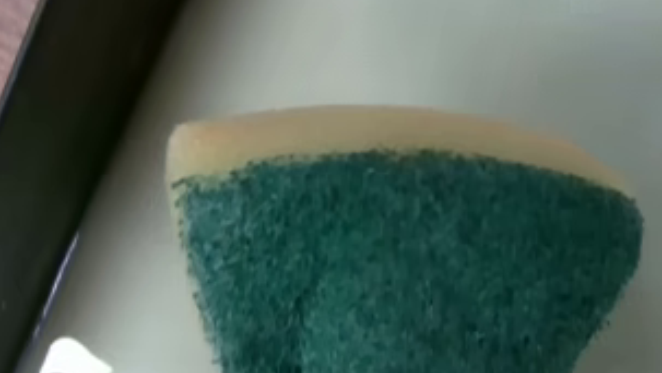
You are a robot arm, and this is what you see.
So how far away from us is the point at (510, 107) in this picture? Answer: 0.143 m
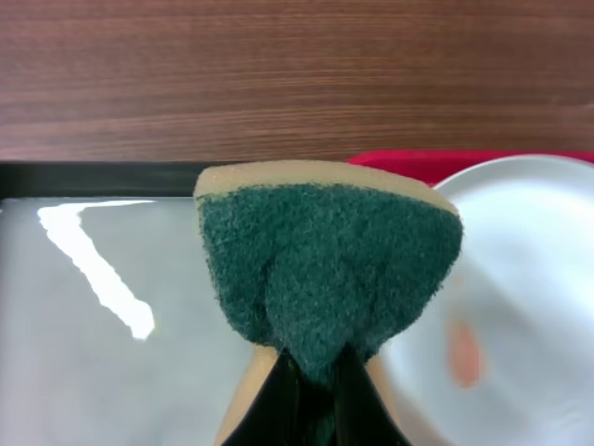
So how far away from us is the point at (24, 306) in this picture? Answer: 0.221 m
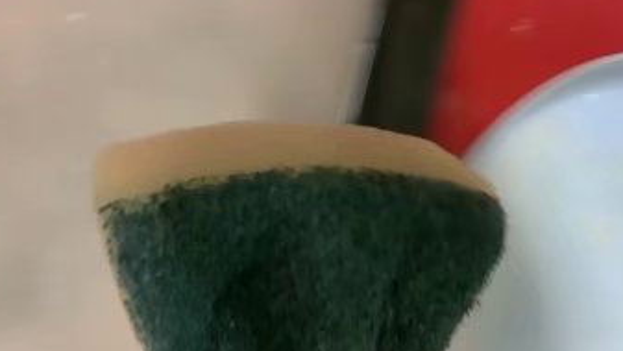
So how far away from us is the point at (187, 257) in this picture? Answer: 0.077 m
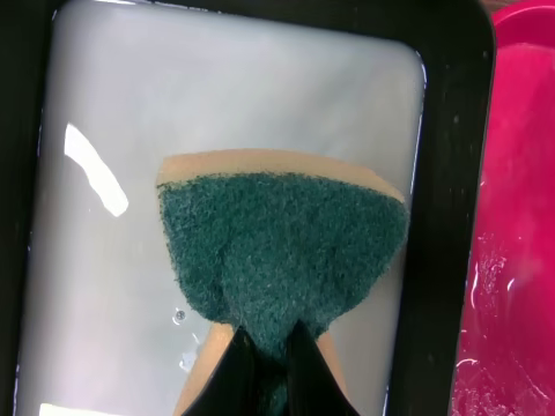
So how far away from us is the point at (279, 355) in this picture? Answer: 0.083 m
